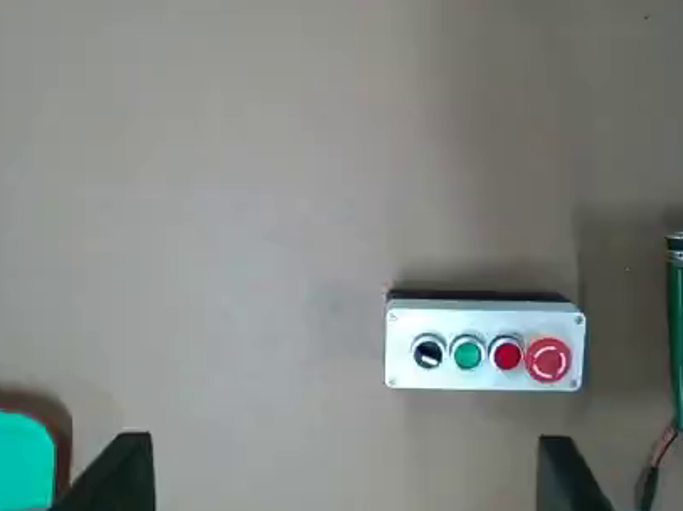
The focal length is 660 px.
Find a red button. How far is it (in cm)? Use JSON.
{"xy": [547, 358], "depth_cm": 54.0}
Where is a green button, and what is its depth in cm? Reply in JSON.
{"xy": [466, 355], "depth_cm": 54.8}
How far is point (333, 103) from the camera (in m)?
0.591
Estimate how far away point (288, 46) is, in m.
0.583
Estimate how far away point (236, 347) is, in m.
0.625
